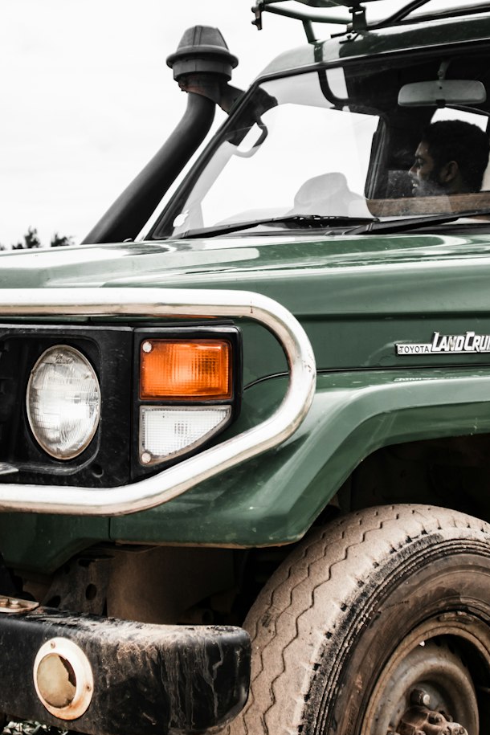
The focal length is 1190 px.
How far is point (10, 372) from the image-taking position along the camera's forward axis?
235cm

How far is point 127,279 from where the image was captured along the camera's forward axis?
2337 millimetres

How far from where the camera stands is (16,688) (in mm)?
2193

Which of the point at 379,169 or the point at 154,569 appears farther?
the point at 379,169

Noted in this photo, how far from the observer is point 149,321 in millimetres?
2219

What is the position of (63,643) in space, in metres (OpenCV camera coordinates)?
(-0.32, 0.49, 2.15)

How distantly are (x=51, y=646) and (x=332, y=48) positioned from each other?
102 inches

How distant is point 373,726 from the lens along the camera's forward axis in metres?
2.50

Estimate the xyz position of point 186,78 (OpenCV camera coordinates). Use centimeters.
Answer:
(-23, -112, 455)

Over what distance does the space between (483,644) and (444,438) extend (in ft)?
1.54

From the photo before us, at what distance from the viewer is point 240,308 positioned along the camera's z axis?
220 cm

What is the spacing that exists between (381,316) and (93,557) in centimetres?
77

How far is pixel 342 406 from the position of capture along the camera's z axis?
2.31 meters

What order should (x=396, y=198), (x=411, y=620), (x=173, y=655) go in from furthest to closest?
(x=396, y=198)
(x=411, y=620)
(x=173, y=655)

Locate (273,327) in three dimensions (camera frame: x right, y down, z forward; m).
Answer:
(0.05, -0.08, 2.24)

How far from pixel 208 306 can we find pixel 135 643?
610 millimetres

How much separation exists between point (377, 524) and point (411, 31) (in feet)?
6.59

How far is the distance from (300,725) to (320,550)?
35cm

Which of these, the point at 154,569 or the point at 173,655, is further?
the point at 154,569

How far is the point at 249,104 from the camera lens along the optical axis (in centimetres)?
421

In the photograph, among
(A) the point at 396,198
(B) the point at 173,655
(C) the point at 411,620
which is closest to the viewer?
(B) the point at 173,655

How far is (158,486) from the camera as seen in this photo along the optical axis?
2145 mm

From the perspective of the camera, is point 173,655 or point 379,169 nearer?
point 173,655
